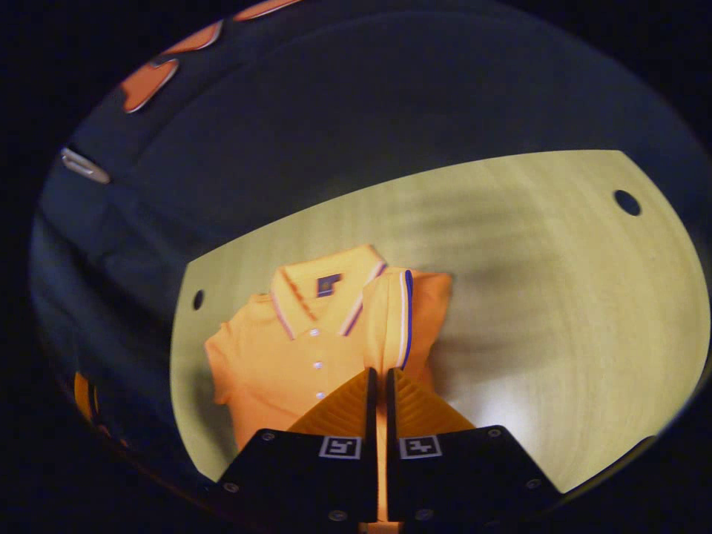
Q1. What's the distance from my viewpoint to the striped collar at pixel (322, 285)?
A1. 32 cm

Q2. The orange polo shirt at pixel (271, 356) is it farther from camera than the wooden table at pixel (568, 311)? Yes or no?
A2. yes

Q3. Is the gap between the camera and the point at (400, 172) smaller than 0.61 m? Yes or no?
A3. yes

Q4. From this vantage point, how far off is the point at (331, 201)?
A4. 41 cm

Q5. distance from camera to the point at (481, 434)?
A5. 6 cm

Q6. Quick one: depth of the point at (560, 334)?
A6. 17 cm

